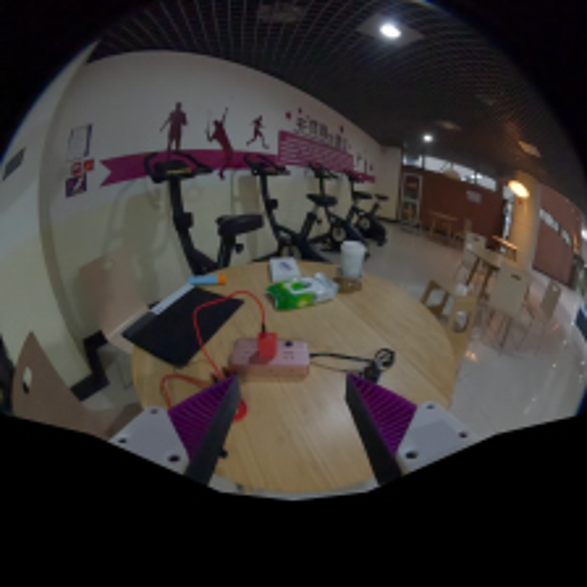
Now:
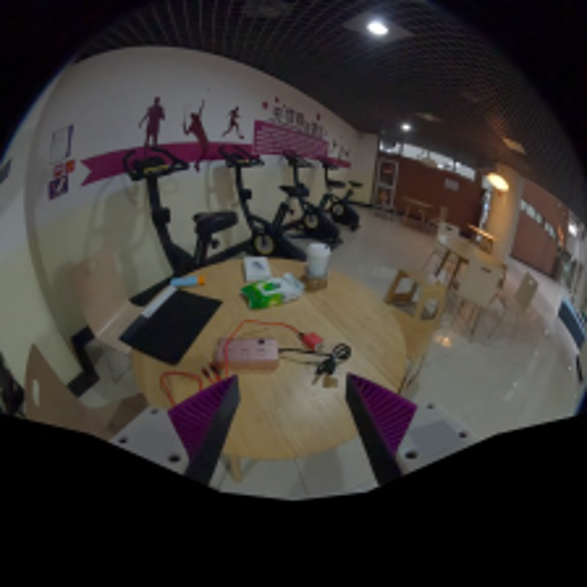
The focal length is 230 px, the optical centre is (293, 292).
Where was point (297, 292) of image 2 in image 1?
[330, 292]
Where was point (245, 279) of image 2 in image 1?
[270, 279]
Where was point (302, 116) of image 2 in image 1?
[326, 128]
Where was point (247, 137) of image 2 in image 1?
[272, 147]
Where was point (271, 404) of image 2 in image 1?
[298, 421]
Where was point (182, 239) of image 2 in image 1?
[205, 246]
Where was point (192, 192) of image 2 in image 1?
[217, 200]
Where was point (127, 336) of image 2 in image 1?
[130, 333]
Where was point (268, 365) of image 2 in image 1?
[296, 372]
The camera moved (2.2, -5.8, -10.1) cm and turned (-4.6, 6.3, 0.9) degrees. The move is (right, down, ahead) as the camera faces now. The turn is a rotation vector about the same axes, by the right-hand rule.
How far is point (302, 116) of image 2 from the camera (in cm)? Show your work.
In image 1: (326, 128)
Lens distortion: too large to triangulate
Depth by eye ~ 313.9 cm
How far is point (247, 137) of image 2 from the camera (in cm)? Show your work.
In image 1: (272, 147)
Lens distortion: too large to triangulate
Depth by eye ~ 238.2 cm
